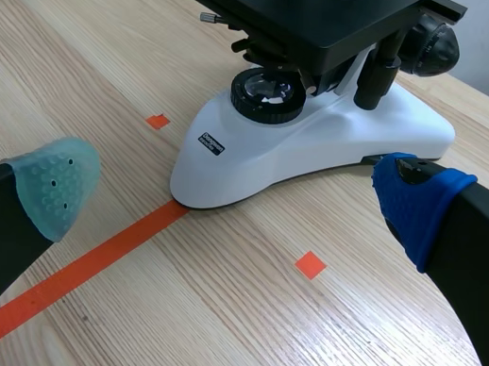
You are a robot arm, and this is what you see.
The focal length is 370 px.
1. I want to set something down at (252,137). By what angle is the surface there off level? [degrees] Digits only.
29
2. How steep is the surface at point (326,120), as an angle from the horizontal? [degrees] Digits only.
26
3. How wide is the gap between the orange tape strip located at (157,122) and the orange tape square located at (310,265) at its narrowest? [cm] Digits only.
19.3
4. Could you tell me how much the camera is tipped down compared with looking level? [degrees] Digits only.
52
